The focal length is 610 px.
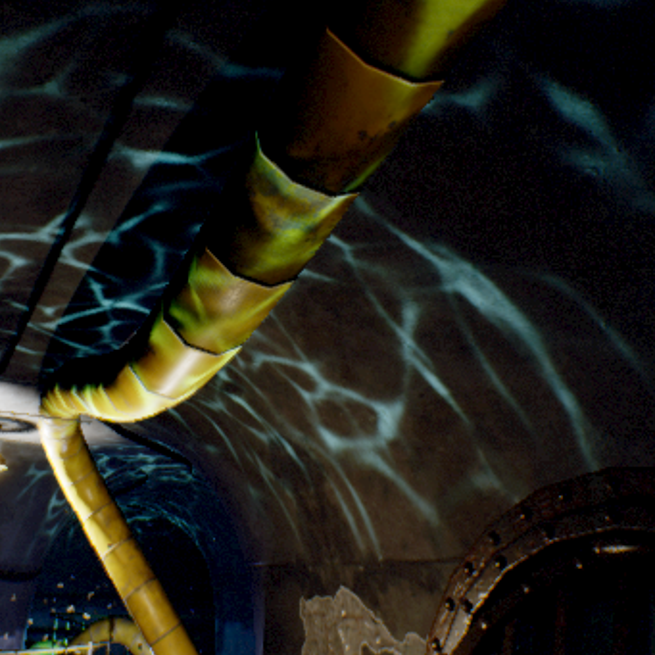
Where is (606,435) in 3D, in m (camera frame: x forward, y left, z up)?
(3.16, -1.24, -0.48)

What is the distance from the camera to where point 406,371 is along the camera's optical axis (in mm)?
3805

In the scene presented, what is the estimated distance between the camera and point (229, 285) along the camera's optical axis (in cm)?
230

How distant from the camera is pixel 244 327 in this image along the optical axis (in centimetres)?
254

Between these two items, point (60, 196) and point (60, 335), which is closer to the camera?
point (60, 196)

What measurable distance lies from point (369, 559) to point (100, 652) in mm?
15567

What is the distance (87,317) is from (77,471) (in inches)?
124

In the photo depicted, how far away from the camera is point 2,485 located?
8.59 m

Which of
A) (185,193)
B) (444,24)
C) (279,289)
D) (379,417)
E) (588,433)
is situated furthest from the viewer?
(379,417)

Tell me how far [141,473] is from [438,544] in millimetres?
8085

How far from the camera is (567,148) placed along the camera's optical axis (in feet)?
8.19

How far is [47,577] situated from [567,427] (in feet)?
56.2

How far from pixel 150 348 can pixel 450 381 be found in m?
1.73

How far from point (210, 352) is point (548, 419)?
1.76 metres

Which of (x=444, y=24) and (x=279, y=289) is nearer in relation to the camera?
(x=444, y=24)

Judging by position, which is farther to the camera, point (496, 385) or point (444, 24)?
point (496, 385)

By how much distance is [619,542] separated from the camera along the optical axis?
3.13 metres

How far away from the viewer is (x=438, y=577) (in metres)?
4.16

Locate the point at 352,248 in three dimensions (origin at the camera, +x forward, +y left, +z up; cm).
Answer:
(330, -12, 42)

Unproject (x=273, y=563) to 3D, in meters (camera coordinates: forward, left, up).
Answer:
(5.76, 0.52, -2.13)

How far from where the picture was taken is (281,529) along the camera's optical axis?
5573 mm

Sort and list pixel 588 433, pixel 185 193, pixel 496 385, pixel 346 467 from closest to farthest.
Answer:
pixel 185 193
pixel 588 433
pixel 496 385
pixel 346 467

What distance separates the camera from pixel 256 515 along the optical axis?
5859 millimetres
